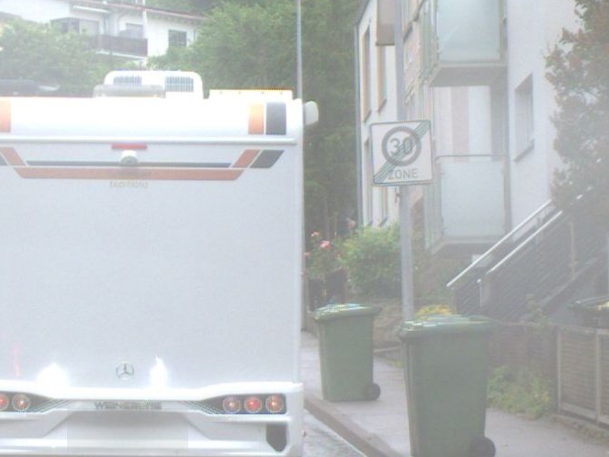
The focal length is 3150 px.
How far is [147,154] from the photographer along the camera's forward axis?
1939cm

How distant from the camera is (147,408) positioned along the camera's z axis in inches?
757

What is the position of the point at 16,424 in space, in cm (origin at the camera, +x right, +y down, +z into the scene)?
(-176, 119, 1921)

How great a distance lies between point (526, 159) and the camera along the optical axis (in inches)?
1932

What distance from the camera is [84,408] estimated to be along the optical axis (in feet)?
63.1

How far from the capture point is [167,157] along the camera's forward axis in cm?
1934

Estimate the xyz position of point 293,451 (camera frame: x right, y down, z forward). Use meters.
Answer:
(-0.07, 1.36, 19.34)

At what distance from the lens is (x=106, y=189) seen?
63.5ft

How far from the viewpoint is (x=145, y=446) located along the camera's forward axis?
19.2m

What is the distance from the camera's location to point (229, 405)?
19315 mm

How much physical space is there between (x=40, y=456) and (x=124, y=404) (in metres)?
0.60

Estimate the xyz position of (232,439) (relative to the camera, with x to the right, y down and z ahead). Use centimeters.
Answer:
(-44, 129, 1932)

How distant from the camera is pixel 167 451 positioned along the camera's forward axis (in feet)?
63.2
